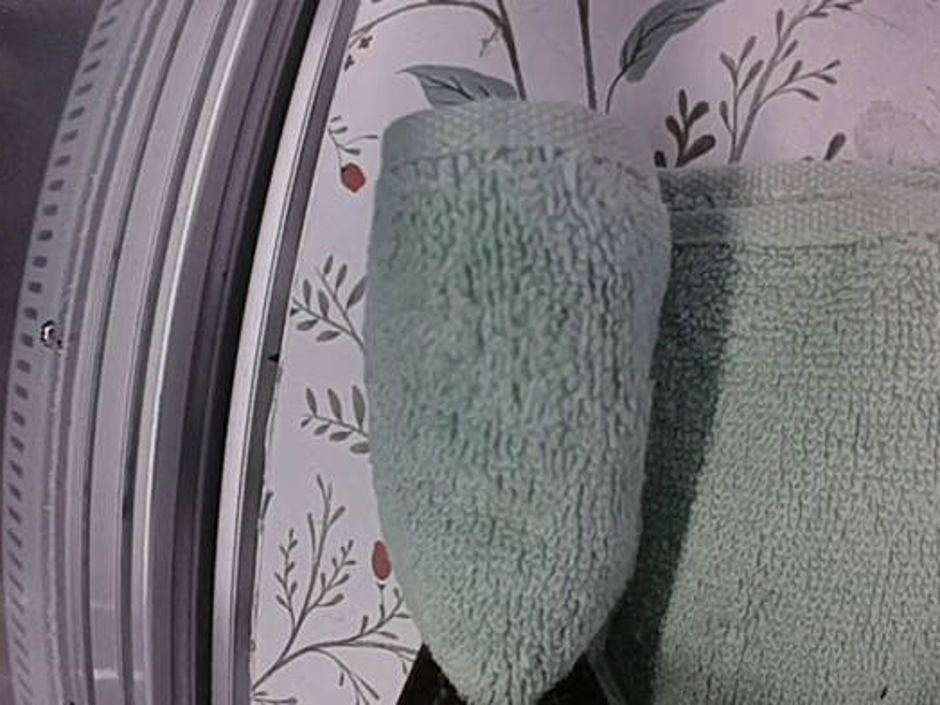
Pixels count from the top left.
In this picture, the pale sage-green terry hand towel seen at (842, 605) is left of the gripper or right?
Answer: My answer: right.
